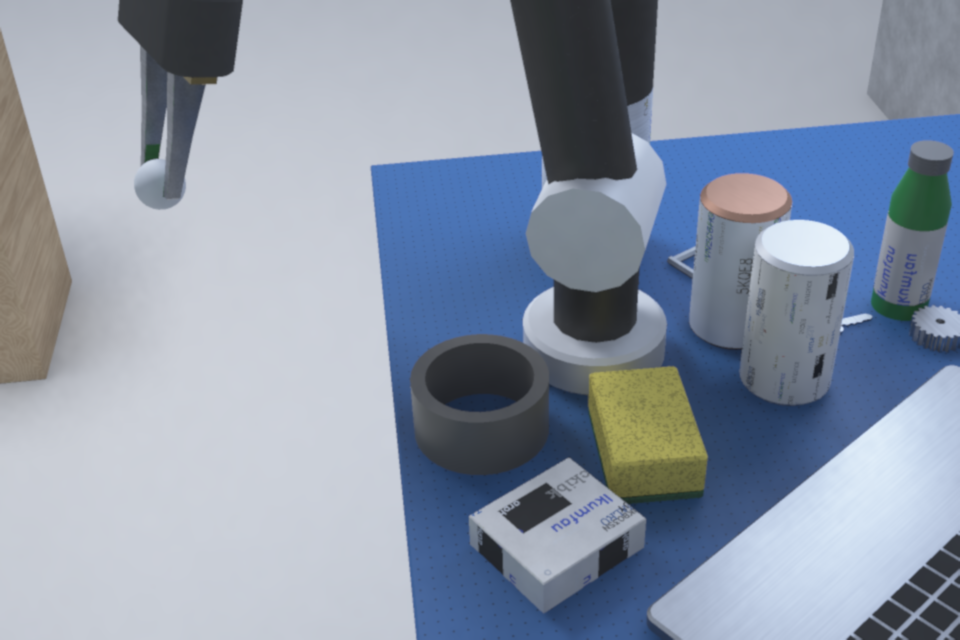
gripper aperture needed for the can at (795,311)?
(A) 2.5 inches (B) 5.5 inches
A
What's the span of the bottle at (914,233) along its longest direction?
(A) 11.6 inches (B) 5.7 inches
B
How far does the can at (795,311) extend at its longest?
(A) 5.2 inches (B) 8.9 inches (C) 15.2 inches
A
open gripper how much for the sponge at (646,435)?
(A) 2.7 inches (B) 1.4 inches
A
